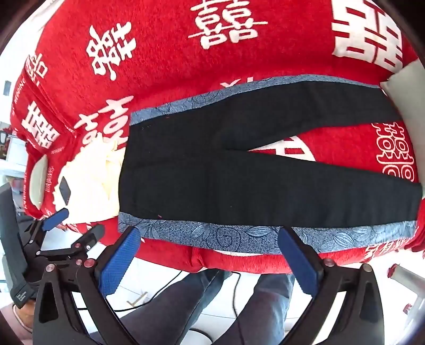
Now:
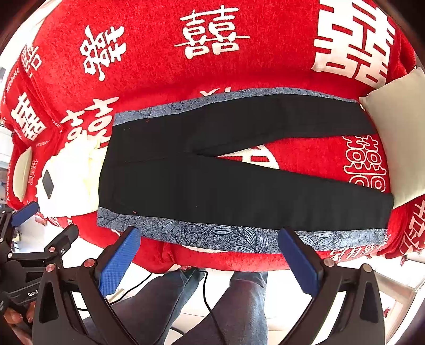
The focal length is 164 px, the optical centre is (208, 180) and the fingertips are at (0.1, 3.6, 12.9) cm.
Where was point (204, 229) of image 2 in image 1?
[239, 231]
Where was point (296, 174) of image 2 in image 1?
[332, 166]
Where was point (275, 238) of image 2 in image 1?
[314, 237]
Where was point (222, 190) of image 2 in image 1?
[257, 187]
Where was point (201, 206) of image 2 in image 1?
[234, 206]
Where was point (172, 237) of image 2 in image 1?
[203, 242]
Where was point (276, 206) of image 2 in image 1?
[314, 202]
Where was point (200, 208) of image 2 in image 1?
[233, 209]
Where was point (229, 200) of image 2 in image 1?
[265, 198]
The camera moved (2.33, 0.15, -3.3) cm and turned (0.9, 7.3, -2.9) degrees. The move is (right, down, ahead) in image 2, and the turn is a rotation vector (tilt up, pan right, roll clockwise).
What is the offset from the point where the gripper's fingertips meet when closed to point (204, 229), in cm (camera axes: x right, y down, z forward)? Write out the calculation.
Match in image 1: (239, 231)
Lens distortion: too large to triangulate
Depth ≈ 33.7 cm
Right of the camera ≈ -0.9 cm
Down from the camera ≈ 10.3 cm
From the fingertips = (right, down, depth) - fingertips = (-0.9, 10.3, 33.7) - (0.1, 3.6, 12.9) = (-1.0, 6.7, 20.8) cm
Would the fingertips close on that exact spot? no
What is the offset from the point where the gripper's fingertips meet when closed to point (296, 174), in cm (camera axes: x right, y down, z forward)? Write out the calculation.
Match in image 1: (332, 166)
Lens distortion: too large to triangulate
Depth ≈ 31.6 cm
Right of the camera ≈ 18.8 cm
Down from the camera ≈ -1.3 cm
From the fingertips = (right, down, depth) - fingertips = (18.8, -1.3, 31.6) - (0.1, 3.6, 12.9) = (18.7, -4.9, 18.7) cm
Would the fingertips close on that exact spot? no
